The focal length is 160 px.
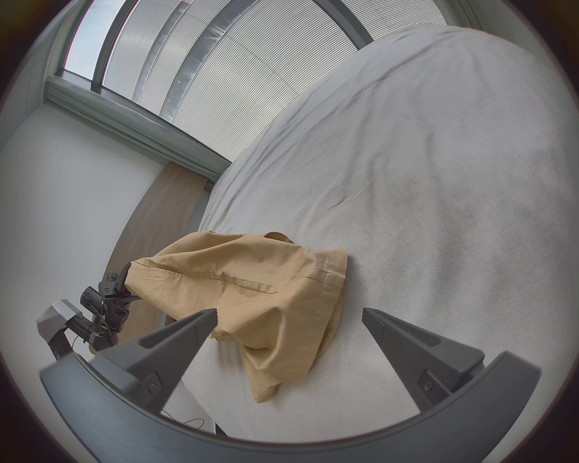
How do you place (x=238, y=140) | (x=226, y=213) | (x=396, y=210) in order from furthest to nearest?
(x=238, y=140), (x=226, y=213), (x=396, y=210)

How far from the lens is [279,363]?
0.124 meters

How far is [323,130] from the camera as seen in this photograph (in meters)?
0.355

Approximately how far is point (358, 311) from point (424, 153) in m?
0.214

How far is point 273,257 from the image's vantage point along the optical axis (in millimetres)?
219

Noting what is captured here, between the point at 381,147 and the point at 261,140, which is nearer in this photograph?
the point at 381,147

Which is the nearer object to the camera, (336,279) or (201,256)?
(336,279)

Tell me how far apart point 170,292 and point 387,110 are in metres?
0.515

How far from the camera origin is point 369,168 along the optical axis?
0.690ft

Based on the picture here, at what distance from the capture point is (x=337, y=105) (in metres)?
0.365

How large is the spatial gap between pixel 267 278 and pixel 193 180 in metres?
1.406

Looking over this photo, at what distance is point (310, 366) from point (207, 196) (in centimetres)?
144.0

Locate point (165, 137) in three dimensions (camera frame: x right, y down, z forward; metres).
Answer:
(-0.971, -0.735, 0.903)

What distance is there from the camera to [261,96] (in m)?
0.891

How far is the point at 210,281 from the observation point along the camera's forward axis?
23.0 cm

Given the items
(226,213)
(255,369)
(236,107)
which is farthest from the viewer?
(236,107)

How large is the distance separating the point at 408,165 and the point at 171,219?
1.284m

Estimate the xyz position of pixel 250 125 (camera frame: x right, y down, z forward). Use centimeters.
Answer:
(-30.1, -83.1, 105.8)

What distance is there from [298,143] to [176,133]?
1.185 metres

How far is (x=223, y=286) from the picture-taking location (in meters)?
0.221

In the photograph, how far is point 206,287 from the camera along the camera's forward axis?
0.224 meters

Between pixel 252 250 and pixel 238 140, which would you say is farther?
pixel 238 140

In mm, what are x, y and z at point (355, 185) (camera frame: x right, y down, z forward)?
(99, -70, 219)
